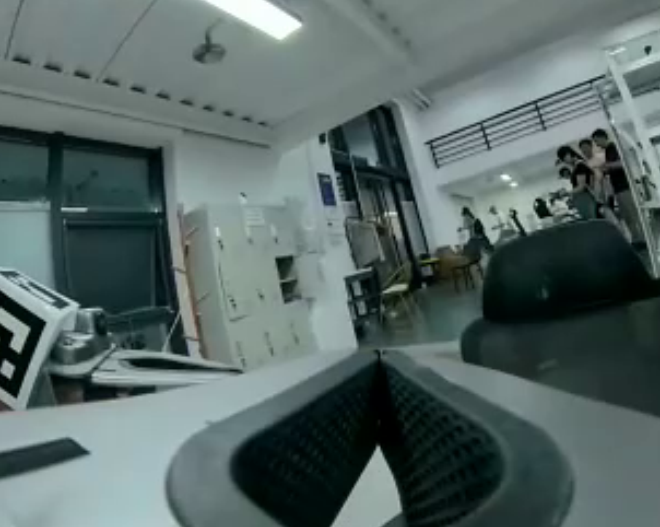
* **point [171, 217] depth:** 2.91 m
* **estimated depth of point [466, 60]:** 2.40 m
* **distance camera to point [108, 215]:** 2.65 m
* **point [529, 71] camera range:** 4.25 m
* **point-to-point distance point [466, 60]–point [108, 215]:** 3.44 m
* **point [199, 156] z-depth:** 3.07 m
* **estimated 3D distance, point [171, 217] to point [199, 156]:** 0.66 m
